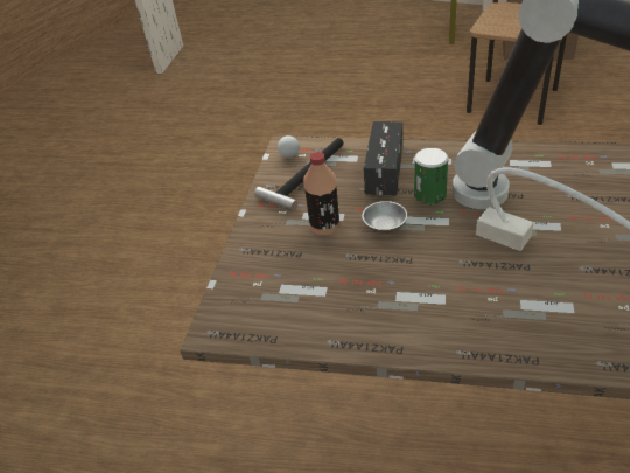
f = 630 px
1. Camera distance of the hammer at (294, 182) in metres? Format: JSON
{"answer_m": 1.51}
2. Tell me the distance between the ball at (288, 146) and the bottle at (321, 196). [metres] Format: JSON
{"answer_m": 0.32}
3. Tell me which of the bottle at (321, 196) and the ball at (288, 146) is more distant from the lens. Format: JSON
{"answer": "ball"}
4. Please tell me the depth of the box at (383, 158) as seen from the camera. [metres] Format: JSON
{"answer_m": 1.46}
